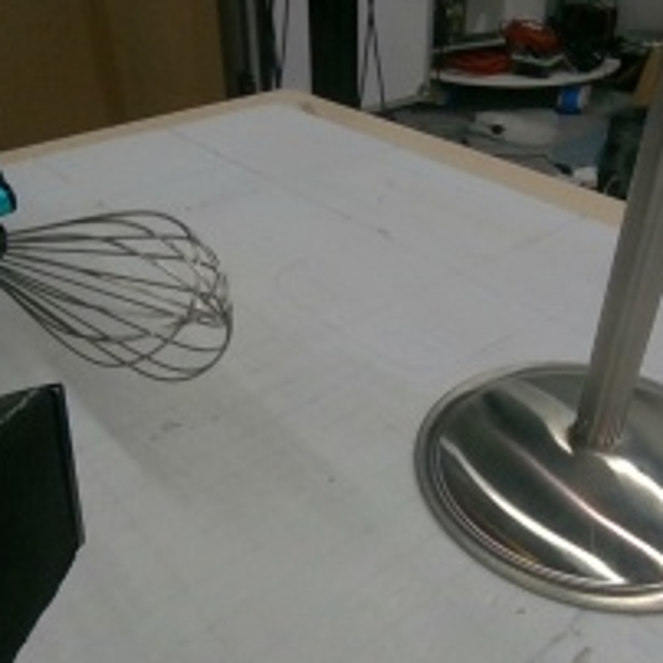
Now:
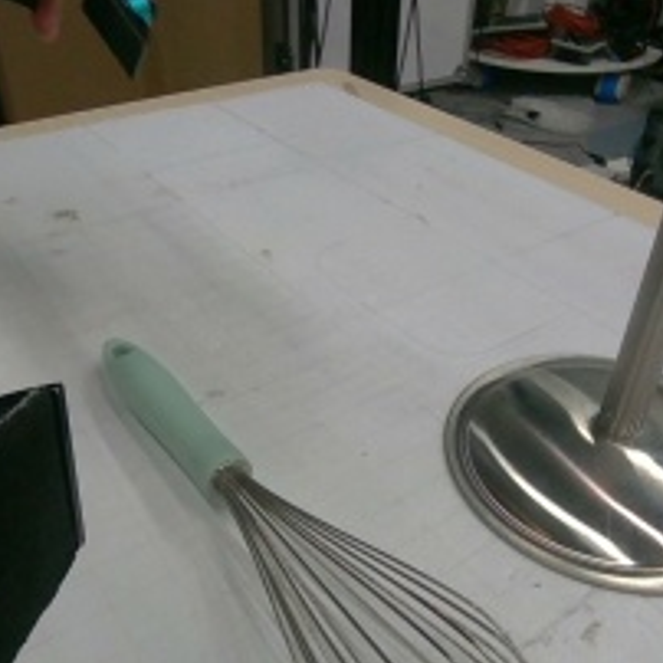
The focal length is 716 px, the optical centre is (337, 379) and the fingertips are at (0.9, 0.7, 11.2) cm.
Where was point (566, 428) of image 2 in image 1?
[543, 439]
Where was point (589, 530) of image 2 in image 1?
[572, 546]
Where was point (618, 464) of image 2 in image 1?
[600, 474]
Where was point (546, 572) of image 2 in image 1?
[529, 596]
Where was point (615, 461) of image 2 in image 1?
[596, 471]
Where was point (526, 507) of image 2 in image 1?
[505, 526]
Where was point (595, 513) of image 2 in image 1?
[578, 528]
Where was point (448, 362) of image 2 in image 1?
[416, 377]
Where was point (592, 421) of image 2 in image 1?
[569, 430]
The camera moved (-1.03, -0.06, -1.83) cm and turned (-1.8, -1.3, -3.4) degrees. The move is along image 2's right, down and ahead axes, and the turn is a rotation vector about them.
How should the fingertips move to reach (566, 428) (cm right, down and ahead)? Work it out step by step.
Same point in image 1: (543, 439)
Lens distortion: small
Without the rotation = (543, 439) rotated by (1.8, 1.3, 3.4) degrees = (557, 429)
Parallax in x = 557 - 566 = -9 px, too small to triangulate
Estimated depth ≈ 32.3 cm
Right of the camera = (x - centre x) × depth / focal length = (566 - 337) × 32.3 / 716 = 10.3 cm
Down from the camera = (y - centre y) × depth / focal length = (428 - 379) × 32.3 / 716 = 2.2 cm
Offset = (right, down, depth) - fingertips = (10.3, 2.2, 32.3) - (0.9, 0.7, 11.2) = (9.4, 1.5, 21.1) cm
Is that point where the fingertips would close? no
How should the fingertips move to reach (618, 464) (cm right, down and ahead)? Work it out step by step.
Same point in image 1: (600, 474)
Lens distortion: small
Without the rotation = (600, 474) rotated by (1.8, 1.3, 3.4) degrees = (612, 468)
Parallax in x = 612 - 618 = -6 px, too small to triangulate
Estimated depth ≈ 30.2 cm
Right of the camera = (x - centre x) × depth / focal length = (618 - 337) × 30.2 / 716 = 11.9 cm
Down from the camera = (y - centre y) × depth / focal length = (464 - 379) × 30.2 / 716 = 3.6 cm
Offset = (right, down, depth) - fingertips = (11.9, 3.6, 30.2) - (0.9, 0.7, 11.2) = (11.0, 2.9, 19.0) cm
Is that point where the fingertips would close? no
